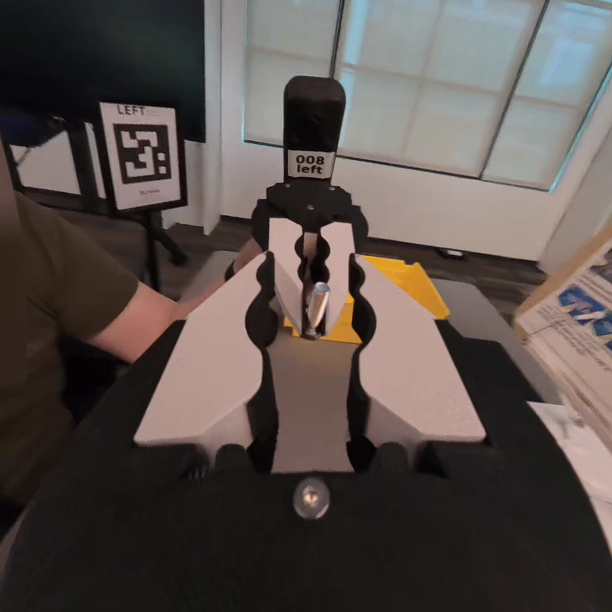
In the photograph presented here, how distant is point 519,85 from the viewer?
2.419 meters

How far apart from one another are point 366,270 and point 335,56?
3.035 m

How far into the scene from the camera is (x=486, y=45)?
2284 mm

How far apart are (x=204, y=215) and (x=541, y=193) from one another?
316.8 centimetres

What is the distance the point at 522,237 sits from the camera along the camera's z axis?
307.3 centimetres

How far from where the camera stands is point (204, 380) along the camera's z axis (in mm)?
77

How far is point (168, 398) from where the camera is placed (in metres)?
0.073

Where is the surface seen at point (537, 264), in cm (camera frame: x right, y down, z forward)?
(249.1, -45.7, 321.7)

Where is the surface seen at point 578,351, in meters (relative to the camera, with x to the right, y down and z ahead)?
(0.343, 0.055, 0.384)

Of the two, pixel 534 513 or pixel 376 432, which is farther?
pixel 376 432

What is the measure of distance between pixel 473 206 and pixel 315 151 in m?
3.266

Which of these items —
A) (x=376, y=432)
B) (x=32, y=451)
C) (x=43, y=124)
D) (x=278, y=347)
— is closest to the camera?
(x=376, y=432)

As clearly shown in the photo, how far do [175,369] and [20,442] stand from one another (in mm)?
452

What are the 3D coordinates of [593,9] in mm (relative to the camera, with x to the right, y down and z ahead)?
(2207, -2278, 2120)

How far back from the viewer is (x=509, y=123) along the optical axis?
8.441 feet

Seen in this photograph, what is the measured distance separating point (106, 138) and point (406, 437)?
0.963 meters

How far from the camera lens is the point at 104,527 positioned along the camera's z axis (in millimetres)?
54

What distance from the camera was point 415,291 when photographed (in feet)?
2.275

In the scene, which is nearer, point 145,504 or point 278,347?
point 145,504

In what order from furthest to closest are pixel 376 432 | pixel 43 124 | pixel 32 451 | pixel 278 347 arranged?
pixel 43 124
pixel 278 347
pixel 32 451
pixel 376 432

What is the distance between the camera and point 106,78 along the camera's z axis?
1258 millimetres

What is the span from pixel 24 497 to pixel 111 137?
29.71 inches

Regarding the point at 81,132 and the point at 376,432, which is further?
the point at 81,132
